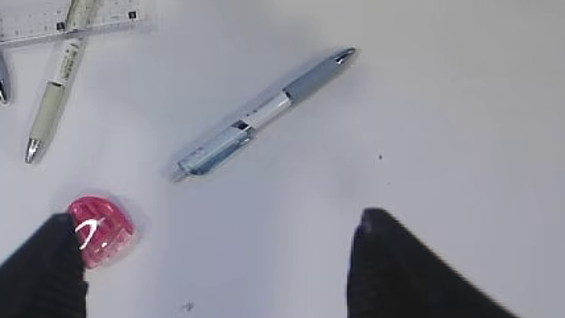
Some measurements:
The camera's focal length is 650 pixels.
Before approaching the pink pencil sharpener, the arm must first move 65 millimetres left and 169 millimetres down.
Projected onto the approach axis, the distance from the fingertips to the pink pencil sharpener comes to 230 millimetres.
